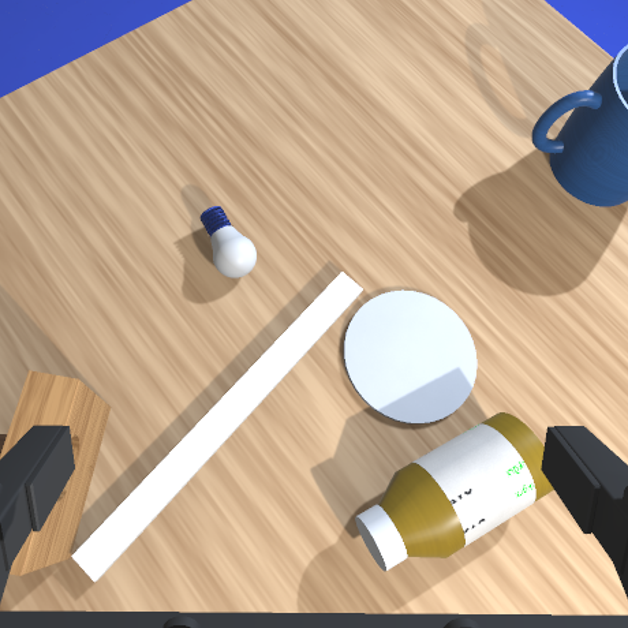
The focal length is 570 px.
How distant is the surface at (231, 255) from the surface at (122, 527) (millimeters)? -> approx. 166 millimeters
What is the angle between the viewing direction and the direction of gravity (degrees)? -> approx. 20 degrees
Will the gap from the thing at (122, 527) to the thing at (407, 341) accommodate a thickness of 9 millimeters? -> no
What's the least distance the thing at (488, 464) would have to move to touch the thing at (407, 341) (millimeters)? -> approx. 17 millimeters
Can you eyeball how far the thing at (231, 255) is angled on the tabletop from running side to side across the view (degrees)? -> approx. 60 degrees
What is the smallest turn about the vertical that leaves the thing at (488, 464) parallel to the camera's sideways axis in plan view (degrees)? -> approx. 28 degrees
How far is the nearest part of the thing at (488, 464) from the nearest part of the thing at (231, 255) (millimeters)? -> approx. 149 millimeters
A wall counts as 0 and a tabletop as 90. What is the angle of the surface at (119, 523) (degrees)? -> approx. 90 degrees
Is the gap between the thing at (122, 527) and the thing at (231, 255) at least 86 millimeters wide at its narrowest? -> no
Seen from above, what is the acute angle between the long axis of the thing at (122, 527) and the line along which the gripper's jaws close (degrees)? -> approx. 48 degrees
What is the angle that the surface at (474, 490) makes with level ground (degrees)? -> approx. 0 degrees
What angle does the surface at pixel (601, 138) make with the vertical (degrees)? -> approx. 3 degrees
